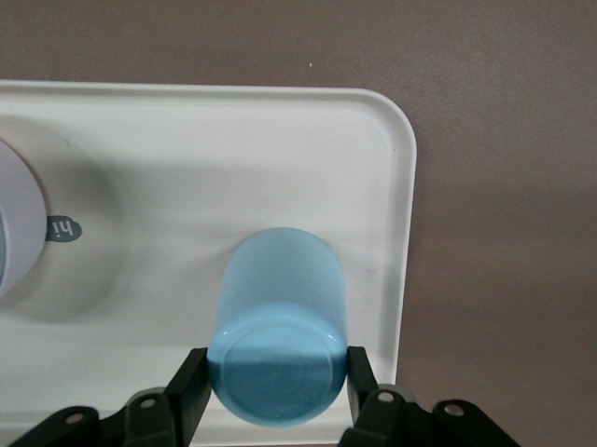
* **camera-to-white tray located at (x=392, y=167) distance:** 202 millimeters
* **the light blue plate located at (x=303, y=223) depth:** not visible
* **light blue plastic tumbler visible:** yes
